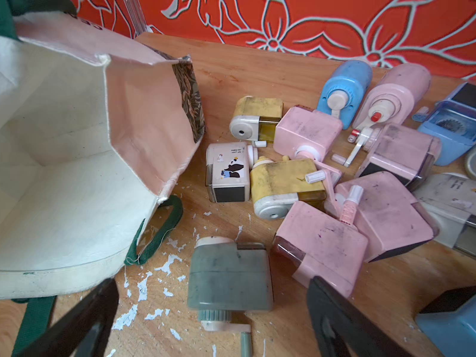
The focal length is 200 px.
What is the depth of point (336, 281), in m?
0.182
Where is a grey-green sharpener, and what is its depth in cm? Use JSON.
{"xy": [230, 274], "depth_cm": 19.6}
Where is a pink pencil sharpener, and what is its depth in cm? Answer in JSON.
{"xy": [321, 244], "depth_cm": 20.1}
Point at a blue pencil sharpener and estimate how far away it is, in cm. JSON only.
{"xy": [347, 84], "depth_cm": 28.9}
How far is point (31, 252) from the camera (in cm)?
28.9
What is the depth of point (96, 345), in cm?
8.1
